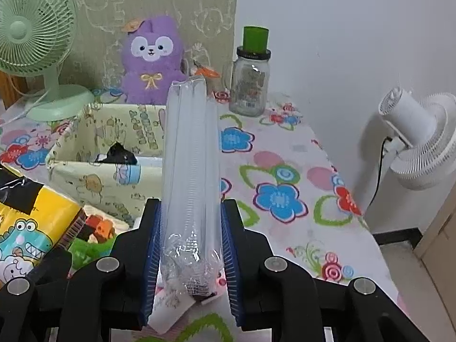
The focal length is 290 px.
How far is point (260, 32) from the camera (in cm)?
54.9
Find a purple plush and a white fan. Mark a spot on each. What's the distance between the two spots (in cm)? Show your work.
Purple plush: at (151, 54), depth ≈ 60.3 cm
White fan: at (434, 129), depth ≈ 56.2 cm
Offset in the image plane ≈ 72.8 cm
Depth offset = 60.3 − 56.2 = 4.1 cm
Total distance = √(offset in the image plane² + depth offset²) = √(72.8² + 4.1²) = 72.9 cm
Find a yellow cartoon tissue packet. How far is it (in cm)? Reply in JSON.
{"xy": [19, 219], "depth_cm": 11.1}
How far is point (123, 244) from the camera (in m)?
0.09
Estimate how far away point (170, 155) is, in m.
0.13
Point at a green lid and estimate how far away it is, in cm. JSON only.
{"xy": [254, 36], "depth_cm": 55.4}
